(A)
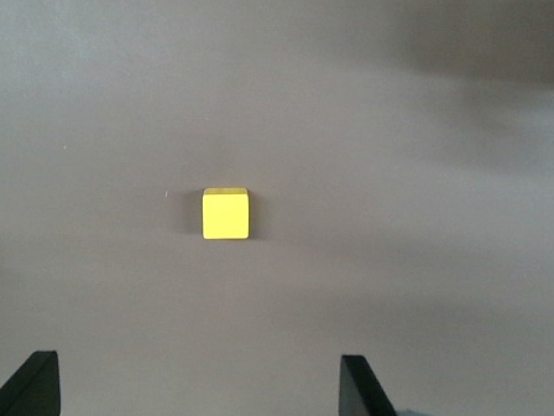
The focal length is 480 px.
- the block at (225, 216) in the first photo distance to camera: 52.0 cm
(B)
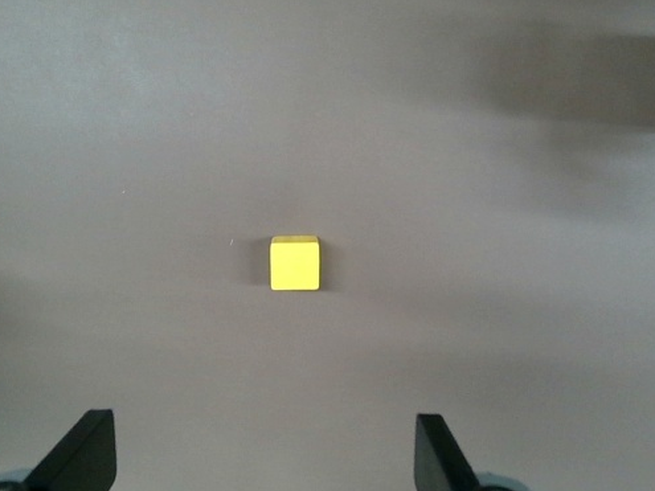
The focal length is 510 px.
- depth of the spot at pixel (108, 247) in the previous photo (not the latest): 56.9 cm
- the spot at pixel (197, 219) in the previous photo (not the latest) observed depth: 57.0 cm
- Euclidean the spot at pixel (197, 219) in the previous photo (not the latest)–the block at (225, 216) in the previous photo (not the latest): 6.4 cm
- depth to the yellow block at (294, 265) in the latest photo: 52.3 cm
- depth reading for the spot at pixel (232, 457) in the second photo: 61.2 cm
